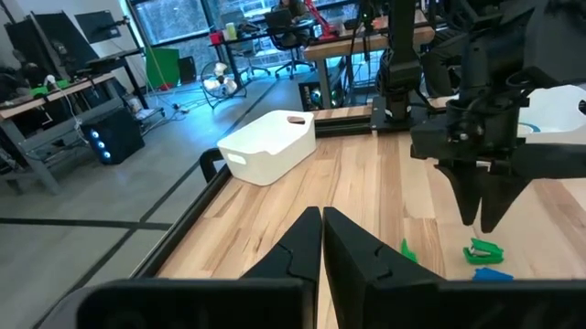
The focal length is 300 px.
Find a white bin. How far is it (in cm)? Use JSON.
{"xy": [263, 150], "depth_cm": 56.1}
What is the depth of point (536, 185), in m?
0.44
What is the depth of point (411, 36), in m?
0.55
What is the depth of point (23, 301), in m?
1.69
